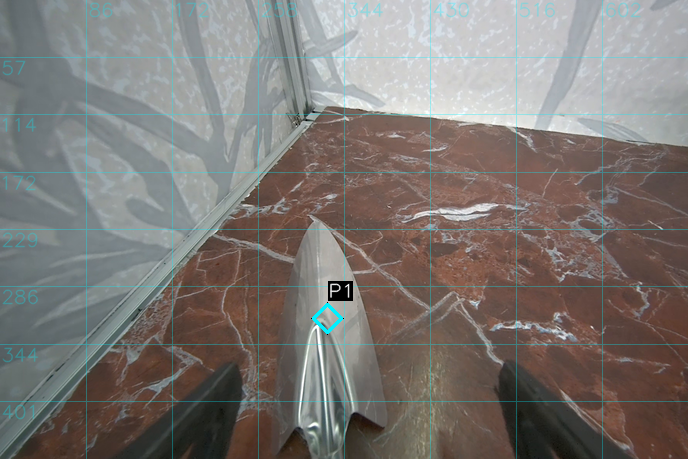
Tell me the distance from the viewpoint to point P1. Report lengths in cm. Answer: The camera is 16.4 cm from point P1.
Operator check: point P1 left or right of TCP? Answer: I'd say left.
